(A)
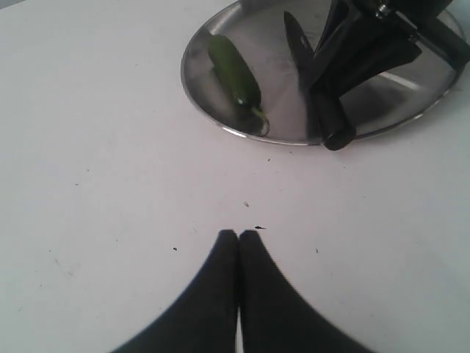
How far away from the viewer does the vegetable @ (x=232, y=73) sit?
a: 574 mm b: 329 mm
b
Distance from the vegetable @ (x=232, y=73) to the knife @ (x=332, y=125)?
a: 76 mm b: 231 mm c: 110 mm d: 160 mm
c
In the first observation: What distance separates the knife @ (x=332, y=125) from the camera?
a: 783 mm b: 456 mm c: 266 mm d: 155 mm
c
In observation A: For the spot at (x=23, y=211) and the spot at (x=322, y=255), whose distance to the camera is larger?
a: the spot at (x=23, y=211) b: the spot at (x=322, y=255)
a
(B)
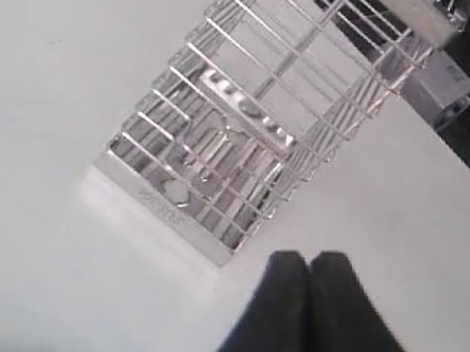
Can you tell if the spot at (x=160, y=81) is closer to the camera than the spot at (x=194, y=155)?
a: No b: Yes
b
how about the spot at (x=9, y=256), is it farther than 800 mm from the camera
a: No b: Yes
a
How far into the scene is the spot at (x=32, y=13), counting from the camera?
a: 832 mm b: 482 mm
b
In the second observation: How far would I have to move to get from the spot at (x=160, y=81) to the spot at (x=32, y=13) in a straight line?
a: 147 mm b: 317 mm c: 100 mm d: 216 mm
a
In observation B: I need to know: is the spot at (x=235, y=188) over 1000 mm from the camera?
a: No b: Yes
a
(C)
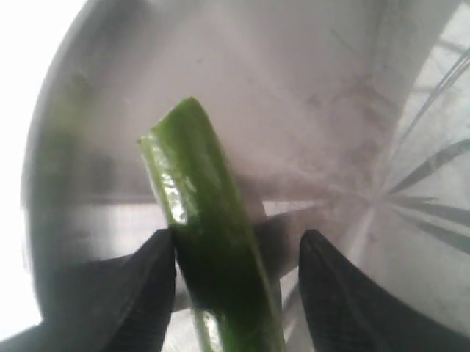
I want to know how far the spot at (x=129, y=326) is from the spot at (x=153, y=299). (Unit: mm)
19 mm
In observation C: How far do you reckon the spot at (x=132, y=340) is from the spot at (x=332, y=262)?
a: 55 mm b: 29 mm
a
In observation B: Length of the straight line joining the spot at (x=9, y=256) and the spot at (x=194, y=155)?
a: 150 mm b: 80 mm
a
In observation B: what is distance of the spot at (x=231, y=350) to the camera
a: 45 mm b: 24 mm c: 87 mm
c
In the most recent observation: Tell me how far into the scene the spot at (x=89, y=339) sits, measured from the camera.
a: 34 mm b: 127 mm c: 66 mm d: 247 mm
c
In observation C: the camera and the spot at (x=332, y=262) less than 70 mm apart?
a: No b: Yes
a
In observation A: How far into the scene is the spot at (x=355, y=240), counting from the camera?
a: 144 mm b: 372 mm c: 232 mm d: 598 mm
c
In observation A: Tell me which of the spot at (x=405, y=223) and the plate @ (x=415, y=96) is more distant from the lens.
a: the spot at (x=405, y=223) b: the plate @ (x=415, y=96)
b
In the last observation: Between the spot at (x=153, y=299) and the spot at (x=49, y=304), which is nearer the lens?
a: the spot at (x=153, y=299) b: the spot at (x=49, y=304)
a
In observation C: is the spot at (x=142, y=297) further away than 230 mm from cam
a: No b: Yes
a
